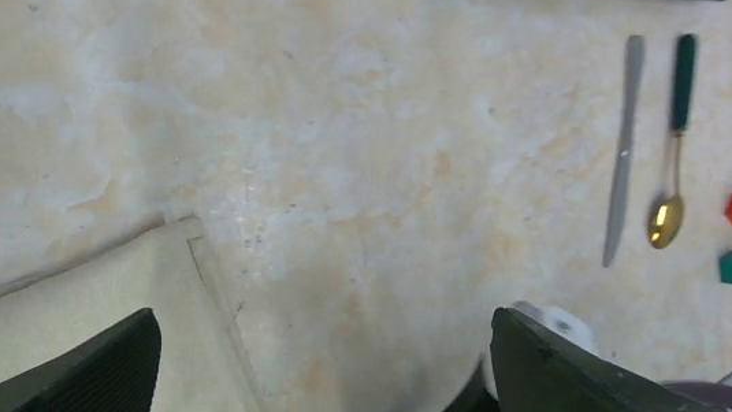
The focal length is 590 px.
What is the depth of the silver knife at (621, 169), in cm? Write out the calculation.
Actual size ≈ 18.6 cm
Edge pixels: (612, 261), (636, 35)
Size in the image = √((636 - 612)² + (261 - 35)²) = 227 px
Distance = focal length × actual size / size in the image = 590 × 18.6 / 227 = 48.3 cm
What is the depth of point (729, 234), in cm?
56.8
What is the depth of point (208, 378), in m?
0.32
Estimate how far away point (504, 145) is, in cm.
41.7
